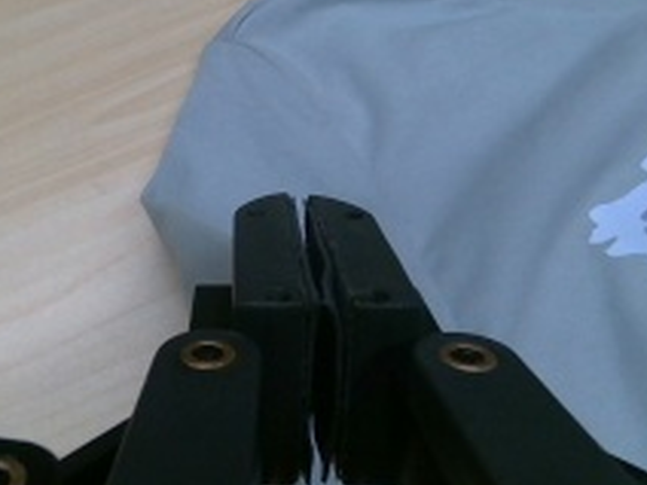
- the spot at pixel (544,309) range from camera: 202 mm.
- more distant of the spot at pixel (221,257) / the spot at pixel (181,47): The spot at pixel (181,47).
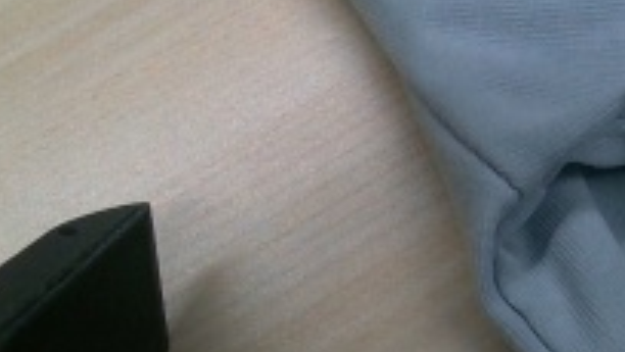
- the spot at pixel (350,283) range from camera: 100 mm.
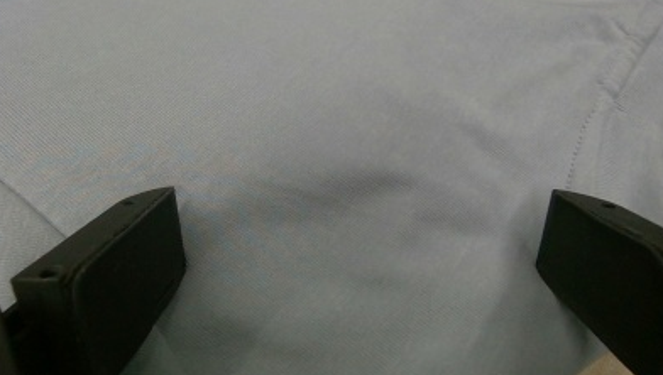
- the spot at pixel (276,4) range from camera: 137 mm.
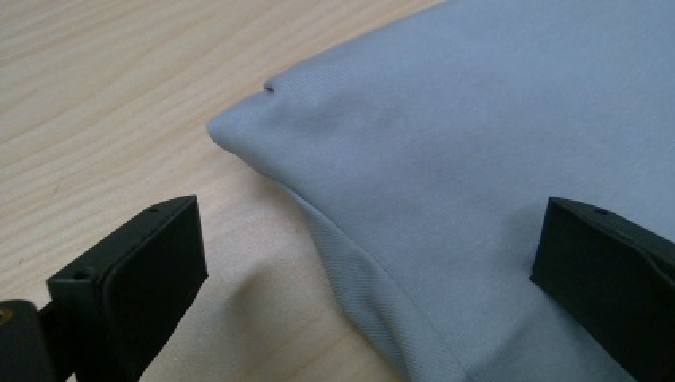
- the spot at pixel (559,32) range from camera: 126 mm.
